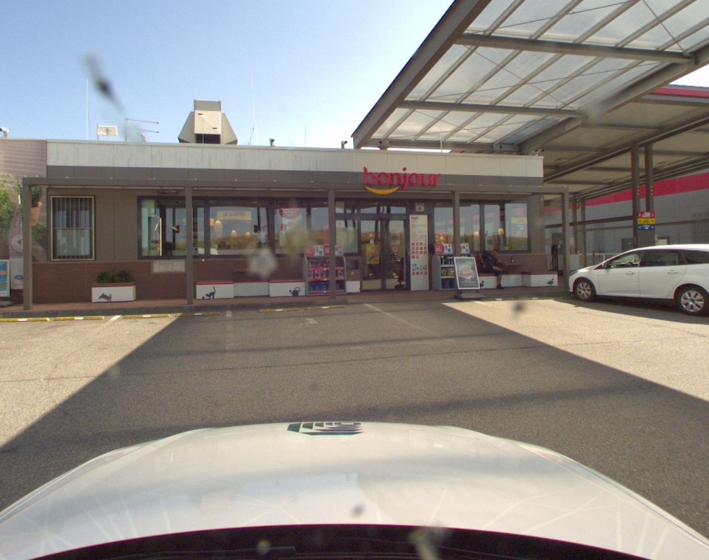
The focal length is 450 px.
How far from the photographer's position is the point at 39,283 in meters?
11.2

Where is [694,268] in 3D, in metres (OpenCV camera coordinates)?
(7.04, -0.27, 10.05)

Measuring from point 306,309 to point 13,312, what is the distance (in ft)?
21.9

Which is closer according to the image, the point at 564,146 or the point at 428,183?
the point at 428,183

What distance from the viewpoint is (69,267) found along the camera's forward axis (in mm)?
11453

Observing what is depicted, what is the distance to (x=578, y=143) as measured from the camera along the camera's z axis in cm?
2027

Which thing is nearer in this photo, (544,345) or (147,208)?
(544,345)

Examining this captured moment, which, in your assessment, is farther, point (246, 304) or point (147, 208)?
point (147, 208)

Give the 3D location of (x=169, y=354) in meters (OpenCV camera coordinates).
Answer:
(-2.74, 1.07, 6.44)

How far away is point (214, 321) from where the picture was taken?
9.35m

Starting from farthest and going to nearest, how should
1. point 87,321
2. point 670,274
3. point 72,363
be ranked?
point 670,274, point 87,321, point 72,363

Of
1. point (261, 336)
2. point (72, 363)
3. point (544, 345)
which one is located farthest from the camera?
point (261, 336)

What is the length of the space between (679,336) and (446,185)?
6659mm

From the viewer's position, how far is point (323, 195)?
531 inches

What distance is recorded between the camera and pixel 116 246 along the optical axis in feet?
38.8

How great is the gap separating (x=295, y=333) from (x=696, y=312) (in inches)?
328

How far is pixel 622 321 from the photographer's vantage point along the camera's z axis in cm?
938

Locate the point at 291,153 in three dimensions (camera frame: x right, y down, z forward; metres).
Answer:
(-1.96, -3.76, 13.15)

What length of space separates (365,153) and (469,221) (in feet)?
26.2

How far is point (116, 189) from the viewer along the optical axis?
11.7 m

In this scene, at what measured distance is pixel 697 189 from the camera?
3057 cm

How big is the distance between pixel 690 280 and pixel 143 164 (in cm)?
1341

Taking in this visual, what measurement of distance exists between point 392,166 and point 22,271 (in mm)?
10371
